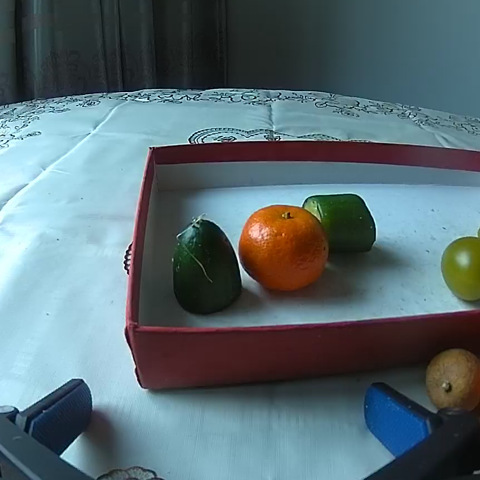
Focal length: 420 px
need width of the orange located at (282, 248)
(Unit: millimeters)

42

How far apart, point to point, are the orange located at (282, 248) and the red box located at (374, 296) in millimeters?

57

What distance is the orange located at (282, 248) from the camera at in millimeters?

184

